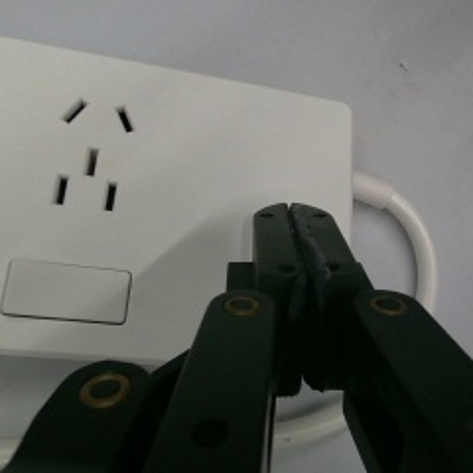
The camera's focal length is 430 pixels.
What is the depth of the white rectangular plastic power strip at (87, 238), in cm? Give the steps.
Actual size ≈ 8.4 cm
Opposite edges: (79, 356), (100, 57)
Apparent size = sqrt((100 - 79)^2 + (356 - 57)^2) = 300 px
Depth = focal length * actual size / apparent size = 430 * 8.4 / 300 = 12.0 cm
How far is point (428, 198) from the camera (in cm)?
16.9
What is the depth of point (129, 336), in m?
0.109
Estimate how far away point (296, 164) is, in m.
0.131
